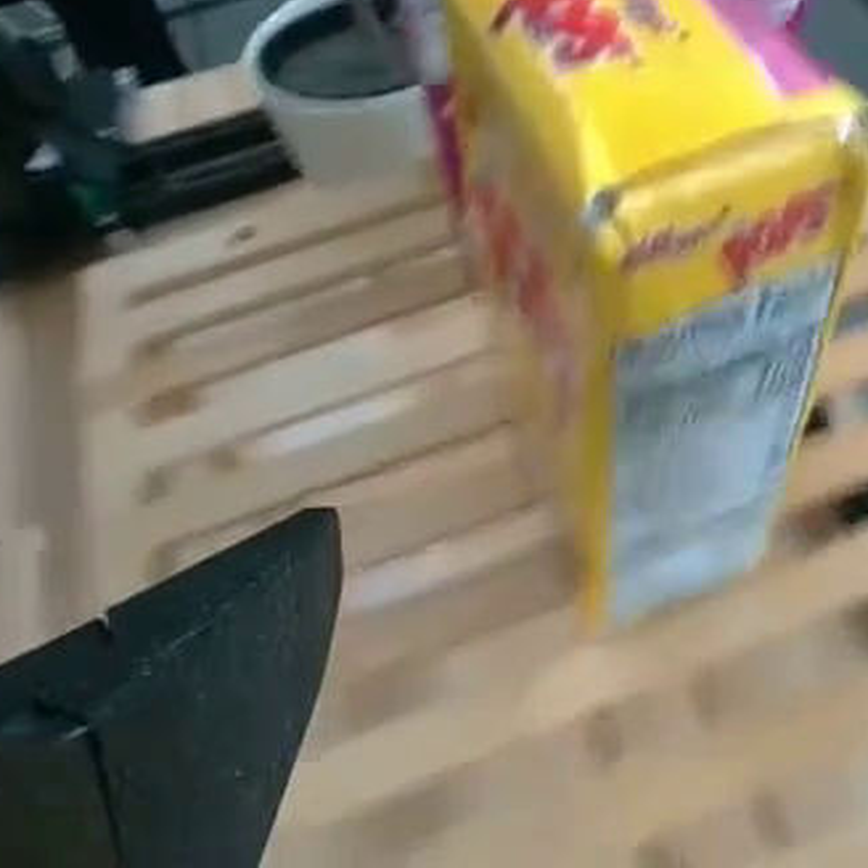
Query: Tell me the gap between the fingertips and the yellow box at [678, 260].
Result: 3.6 centimeters
